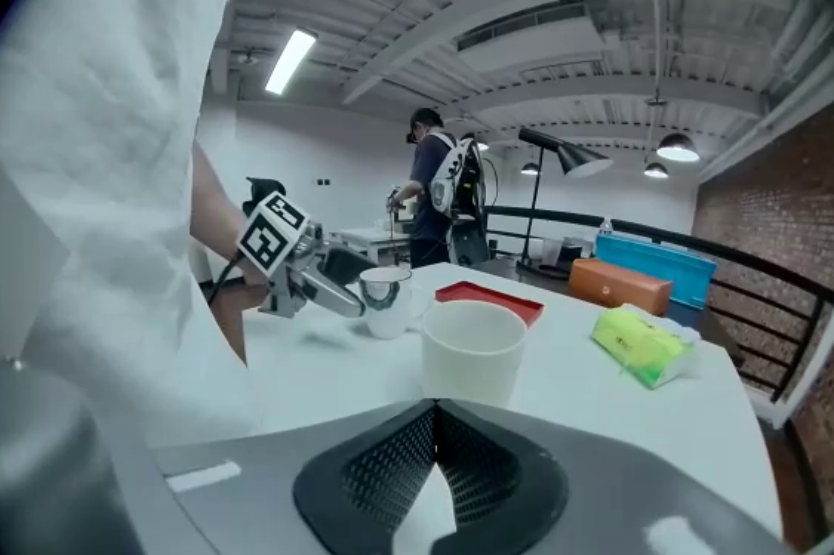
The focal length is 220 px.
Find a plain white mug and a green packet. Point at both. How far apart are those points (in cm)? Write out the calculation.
Plain white mug: at (388, 295), depth ≈ 29.6 cm
Green packet: at (628, 329), depth ≈ 25.9 cm
Difference in the image plane ≈ 34.1 cm
Depth difference = 29.6 − 25.9 = 3.7 cm
Straight-line distance = √(difference in the image plane² + depth difference²) = √(34.1² + 3.7²) = 34.3 cm
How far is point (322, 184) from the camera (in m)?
3.42
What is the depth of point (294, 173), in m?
3.09
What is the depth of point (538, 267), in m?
0.74
